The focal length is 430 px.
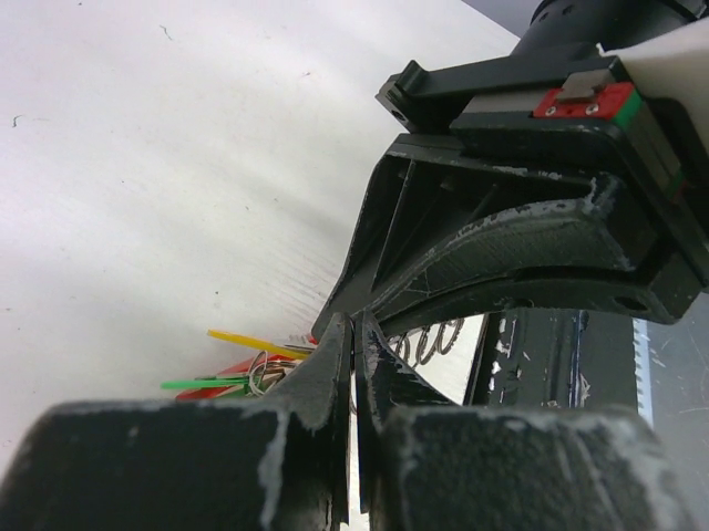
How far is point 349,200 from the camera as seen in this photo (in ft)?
0.996

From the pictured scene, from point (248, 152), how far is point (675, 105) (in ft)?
0.848

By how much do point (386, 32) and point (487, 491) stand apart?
495mm

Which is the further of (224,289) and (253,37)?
(253,37)

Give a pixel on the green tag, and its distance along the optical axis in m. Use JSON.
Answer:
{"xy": [202, 383], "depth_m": 0.204}

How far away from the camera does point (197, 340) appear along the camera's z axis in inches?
8.48

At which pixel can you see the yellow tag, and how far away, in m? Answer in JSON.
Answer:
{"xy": [252, 342], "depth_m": 0.224}

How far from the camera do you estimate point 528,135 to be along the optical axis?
0.301 ft

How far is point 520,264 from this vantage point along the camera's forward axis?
11.1 cm

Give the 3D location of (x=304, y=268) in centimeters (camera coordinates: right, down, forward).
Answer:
(-3.4, 0.2, 26.1)

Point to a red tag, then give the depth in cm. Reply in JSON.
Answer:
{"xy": [223, 389], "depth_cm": 20.6}

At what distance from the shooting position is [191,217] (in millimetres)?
251

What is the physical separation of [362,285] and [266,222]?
128mm

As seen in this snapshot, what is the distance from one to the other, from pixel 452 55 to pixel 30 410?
0.485 meters

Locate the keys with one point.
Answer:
[267, 371]

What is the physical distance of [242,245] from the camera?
0.254 metres

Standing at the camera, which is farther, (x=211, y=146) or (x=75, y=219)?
(x=211, y=146)

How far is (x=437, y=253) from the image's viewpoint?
4.72 inches

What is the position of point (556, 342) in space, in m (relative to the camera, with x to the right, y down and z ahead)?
(0.138, 0.055, 0.303)

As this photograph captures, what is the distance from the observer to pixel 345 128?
0.343 m

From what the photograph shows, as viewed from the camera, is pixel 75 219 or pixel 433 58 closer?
pixel 75 219
